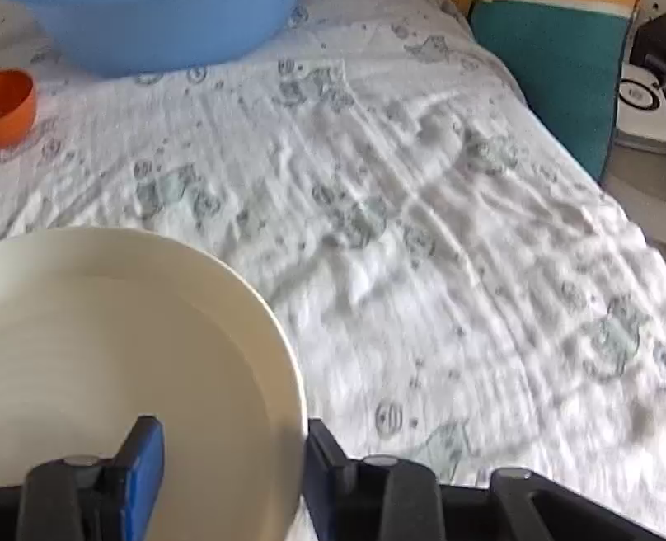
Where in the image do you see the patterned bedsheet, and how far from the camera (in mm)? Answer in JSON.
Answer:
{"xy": [411, 236], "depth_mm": 301}

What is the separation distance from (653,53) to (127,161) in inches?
17.46

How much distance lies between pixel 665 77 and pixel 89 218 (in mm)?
477

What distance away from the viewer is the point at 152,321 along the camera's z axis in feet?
0.58

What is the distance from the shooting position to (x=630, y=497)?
0.21 m

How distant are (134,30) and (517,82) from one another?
0.30 m

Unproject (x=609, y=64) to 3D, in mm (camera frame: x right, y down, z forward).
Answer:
(206, -147, 397)

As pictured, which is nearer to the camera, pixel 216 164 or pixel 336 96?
pixel 216 164

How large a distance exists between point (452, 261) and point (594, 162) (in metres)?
0.20

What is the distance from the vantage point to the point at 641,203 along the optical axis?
0.41 m

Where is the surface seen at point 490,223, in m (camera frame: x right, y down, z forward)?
(0.081, -0.024, 0.305)

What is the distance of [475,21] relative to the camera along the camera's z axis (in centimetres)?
52.5

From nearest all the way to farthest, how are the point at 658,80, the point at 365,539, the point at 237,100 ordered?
the point at 365,539 < the point at 237,100 < the point at 658,80

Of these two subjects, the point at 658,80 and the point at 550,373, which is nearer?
the point at 550,373

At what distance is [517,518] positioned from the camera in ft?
0.26

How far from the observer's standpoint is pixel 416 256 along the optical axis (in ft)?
0.96

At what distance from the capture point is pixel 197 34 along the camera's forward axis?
1.254 ft

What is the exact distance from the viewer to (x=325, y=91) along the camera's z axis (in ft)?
1.29
